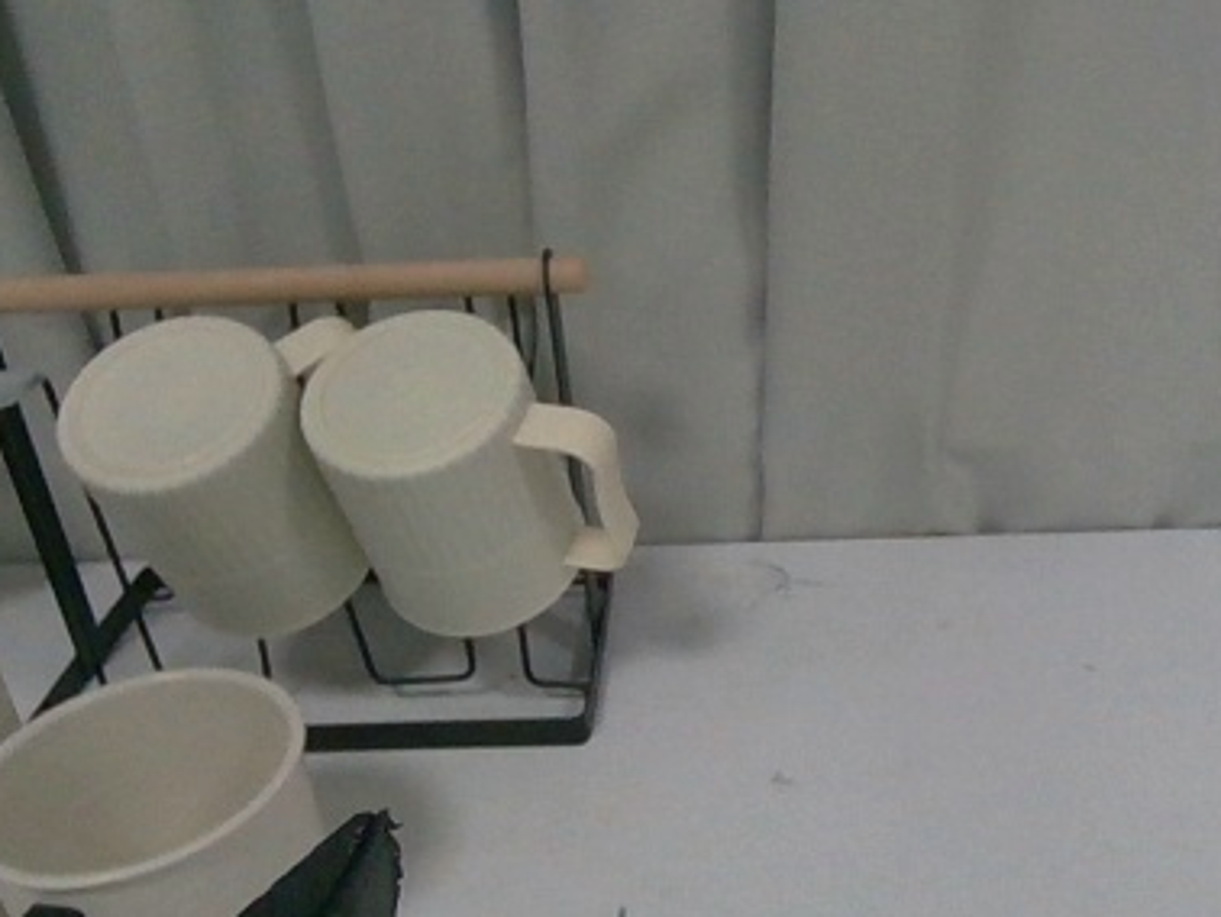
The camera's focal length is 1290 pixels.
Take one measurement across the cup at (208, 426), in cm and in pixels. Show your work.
True size ≈ 11.3 cm
Opposite edges: (202, 316), (220, 629)
Apparent size = sqrt((220 - 202)^2 + (629 - 316)^2) = 314 px
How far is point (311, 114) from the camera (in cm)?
49.8
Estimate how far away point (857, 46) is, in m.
0.483
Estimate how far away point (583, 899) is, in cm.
44.3
